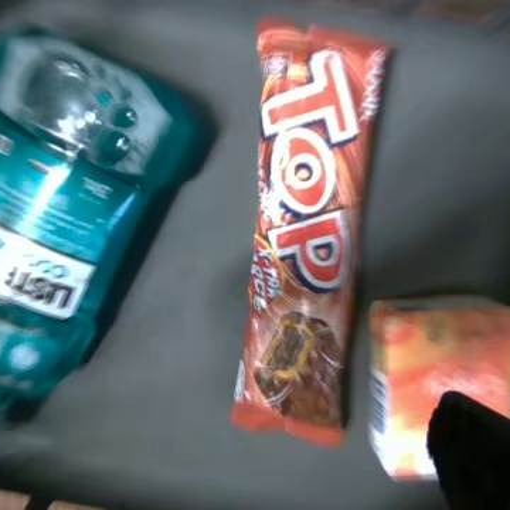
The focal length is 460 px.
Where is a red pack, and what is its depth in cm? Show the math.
Location: (322, 64)
Opposite edges: (277, 428), (324, 30)
Size in pixels = √((324 − 277)² + (428 − 30)²) = 401 px
Physical size ≈ 17.5 cm
Distance = focal length × physical size / size in pixels = 460 × 17.5 / 401 = 20.1 cm
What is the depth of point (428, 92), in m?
0.192
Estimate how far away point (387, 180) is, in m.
0.199
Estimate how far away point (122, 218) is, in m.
0.179
